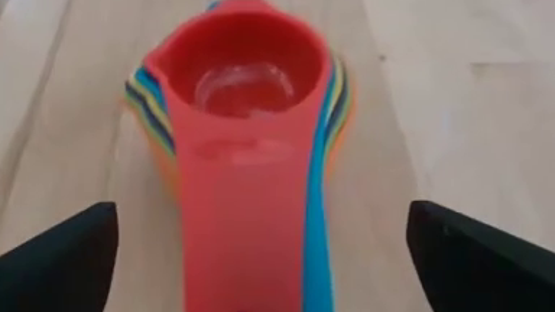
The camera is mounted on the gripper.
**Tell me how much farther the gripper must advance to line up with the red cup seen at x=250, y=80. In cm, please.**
8.7 centimeters

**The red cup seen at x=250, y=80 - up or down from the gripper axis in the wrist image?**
up

